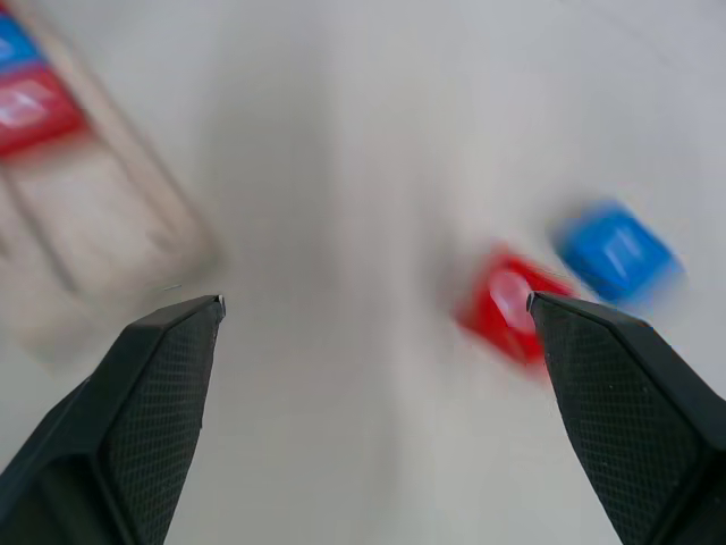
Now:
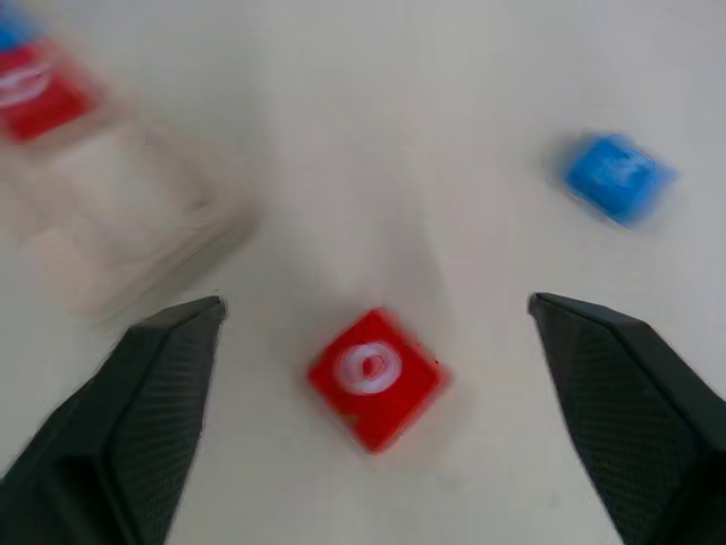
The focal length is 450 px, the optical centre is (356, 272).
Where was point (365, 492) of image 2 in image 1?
out of view
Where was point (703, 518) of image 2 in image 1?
on the gripper
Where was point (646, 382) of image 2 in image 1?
on the gripper
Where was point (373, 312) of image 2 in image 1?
moved
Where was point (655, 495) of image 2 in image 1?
on the gripper
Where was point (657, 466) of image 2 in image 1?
on the gripper
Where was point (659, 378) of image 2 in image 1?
on the gripper
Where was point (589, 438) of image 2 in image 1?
on the gripper
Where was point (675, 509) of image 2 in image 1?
on the gripper
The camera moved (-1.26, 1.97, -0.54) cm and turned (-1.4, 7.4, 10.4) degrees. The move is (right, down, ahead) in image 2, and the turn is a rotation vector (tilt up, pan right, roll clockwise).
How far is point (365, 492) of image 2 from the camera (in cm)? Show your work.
Same point in image 1: out of view, so can't triangulate
Depth by eye ~ 12.7 cm
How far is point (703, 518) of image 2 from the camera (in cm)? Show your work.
Same point in image 1: it moves with the camera, so can't triangulate
Depth by eye ~ 5.9 cm
